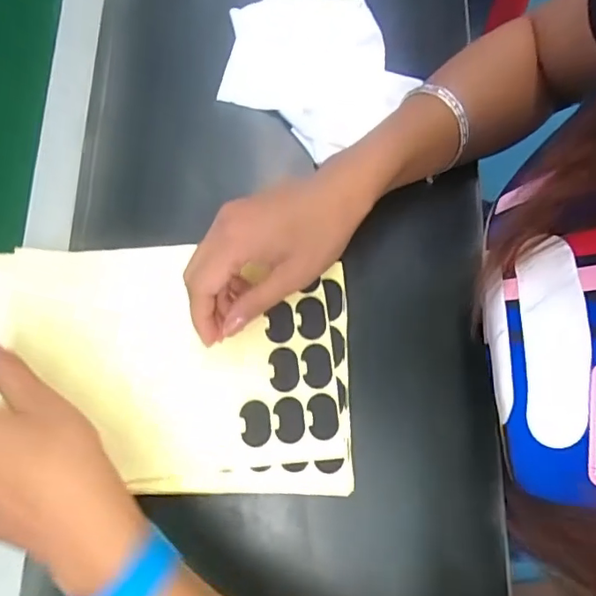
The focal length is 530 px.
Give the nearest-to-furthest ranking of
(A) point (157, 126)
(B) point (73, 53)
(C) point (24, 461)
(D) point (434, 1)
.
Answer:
(C) point (24, 461) → (B) point (73, 53) → (A) point (157, 126) → (D) point (434, 1)

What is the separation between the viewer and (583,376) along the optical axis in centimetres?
24.8

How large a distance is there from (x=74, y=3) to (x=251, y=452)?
14.68 inches

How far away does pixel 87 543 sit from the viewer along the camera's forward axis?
239 mm

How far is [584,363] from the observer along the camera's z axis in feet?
0.81

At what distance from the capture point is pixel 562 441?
248mm

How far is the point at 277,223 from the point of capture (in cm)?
30.3

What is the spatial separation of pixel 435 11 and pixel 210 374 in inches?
34.07

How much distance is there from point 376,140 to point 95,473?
258mm

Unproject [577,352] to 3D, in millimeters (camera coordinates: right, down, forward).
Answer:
(132, 25, 251)

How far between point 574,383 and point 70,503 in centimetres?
23.5

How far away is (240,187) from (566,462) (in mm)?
343

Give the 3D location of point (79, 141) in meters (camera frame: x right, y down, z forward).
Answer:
(-0.164, -0.118, 0.388)

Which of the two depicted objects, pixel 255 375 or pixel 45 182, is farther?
pixel 45 182

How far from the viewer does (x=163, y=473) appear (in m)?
0.34

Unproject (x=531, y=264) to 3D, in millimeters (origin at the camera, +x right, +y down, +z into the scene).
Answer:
(119, -17, 269)

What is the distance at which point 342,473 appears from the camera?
34.0 centimetres

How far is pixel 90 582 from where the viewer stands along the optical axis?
242mm

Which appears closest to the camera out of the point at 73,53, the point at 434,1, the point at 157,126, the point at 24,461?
the point at 24,461

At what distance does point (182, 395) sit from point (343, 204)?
0.16m

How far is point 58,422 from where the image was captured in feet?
0.83

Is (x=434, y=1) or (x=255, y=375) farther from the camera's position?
(x=434, y=1)

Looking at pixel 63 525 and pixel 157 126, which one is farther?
pixel 157 126
